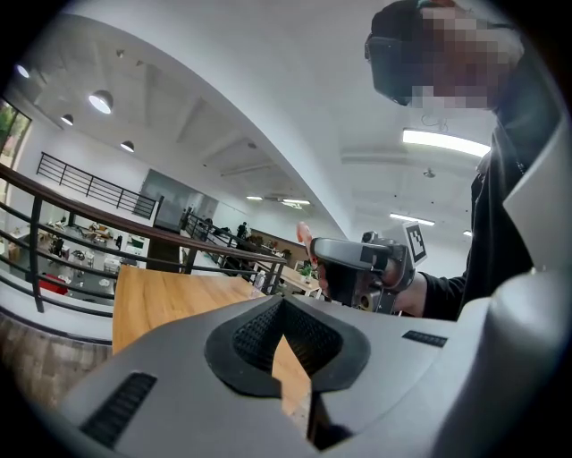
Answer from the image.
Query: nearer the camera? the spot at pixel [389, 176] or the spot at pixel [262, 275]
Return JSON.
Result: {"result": "spot at pixel [262, 275]"}
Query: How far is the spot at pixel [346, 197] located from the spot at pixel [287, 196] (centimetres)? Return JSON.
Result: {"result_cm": 280}
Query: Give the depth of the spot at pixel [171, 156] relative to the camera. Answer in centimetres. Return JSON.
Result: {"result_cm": 408}
